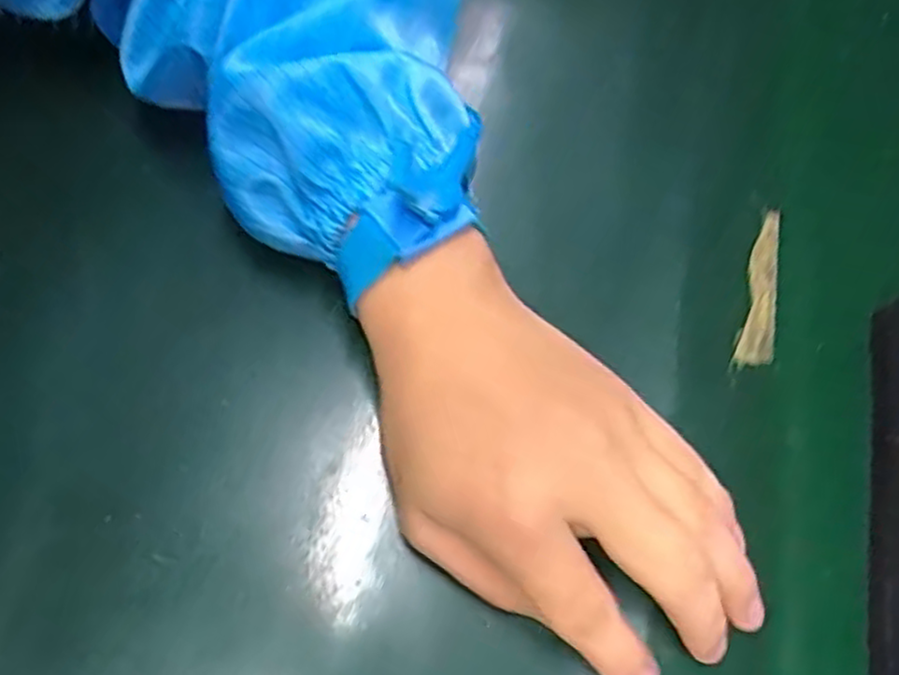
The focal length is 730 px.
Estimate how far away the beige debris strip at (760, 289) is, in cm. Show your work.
Opposite edges: (778, 210), (750, 366)
Real span ~ 6.3 cm
Span in the image = sqrt((778 - 750)**2 + (366 - 210)**2) = 158 px
Distance from the camera = focal length * real span / span in the image = 730 * 6.3 / 158 = 29.1 cm
